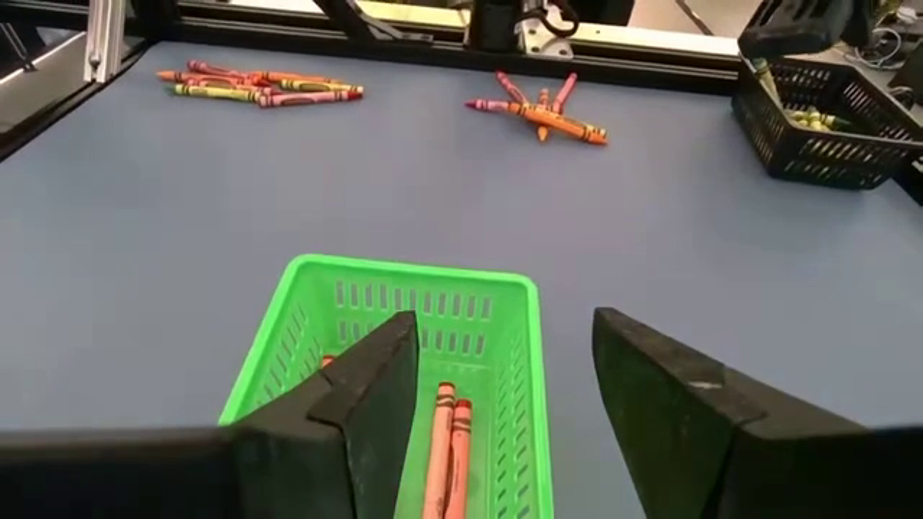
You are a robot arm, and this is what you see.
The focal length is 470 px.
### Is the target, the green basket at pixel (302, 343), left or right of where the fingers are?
My answer: left.

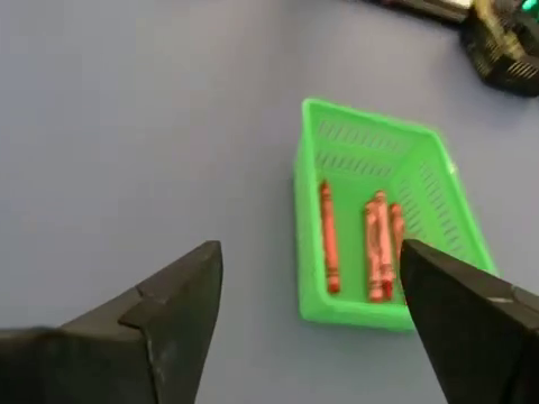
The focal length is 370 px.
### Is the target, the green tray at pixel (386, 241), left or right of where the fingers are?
My answer: right.

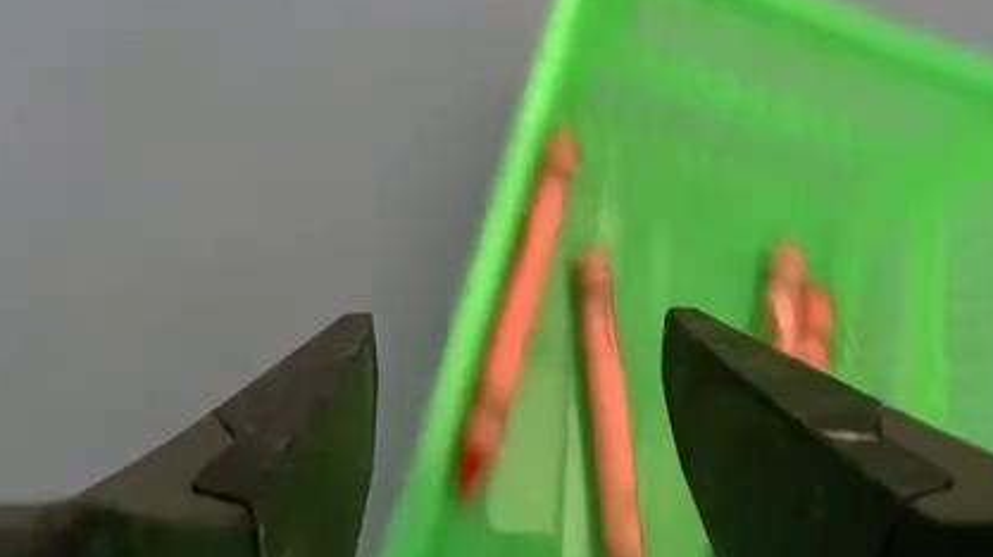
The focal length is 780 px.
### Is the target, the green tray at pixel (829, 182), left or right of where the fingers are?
My answer: right.

